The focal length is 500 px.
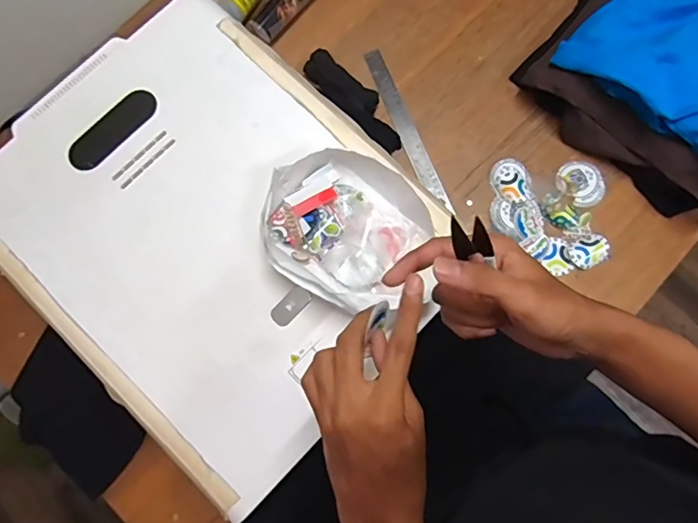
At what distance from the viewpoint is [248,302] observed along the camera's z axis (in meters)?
0.556

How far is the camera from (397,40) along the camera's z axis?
0.800 metres

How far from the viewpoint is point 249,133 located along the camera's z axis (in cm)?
59.2

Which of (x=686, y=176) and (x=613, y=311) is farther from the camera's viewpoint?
(x=686, y=176)

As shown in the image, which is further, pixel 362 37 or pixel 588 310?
pixel 362 37

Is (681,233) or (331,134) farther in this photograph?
(681,233)

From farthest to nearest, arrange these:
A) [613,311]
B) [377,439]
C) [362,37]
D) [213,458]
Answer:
[362,37] > [213,458] > [613,311] > [377,439]

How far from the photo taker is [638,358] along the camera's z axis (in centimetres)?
34.4

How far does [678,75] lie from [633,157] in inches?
4.58

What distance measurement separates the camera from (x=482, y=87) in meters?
0.766

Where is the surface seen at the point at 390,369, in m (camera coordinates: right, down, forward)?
(0.027, 0.070, 0.323)

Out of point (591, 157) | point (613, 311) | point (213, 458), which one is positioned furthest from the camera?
point (591, 157)

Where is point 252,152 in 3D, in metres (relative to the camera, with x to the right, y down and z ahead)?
(-0.111, -0.126, 0.587)

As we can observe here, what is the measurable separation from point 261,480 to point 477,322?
0.988 ft

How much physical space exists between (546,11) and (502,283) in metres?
0.663

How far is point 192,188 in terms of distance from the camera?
582 mm

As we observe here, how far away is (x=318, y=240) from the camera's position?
55.0cm

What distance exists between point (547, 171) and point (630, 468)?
0.469 meters

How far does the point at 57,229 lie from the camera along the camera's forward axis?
585mm

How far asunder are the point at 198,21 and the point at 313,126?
7.88 inches

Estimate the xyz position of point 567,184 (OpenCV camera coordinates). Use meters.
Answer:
(0.322, -0.113, 0.728)

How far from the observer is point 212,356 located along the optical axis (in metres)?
0.547

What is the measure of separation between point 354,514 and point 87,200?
18.11 inches
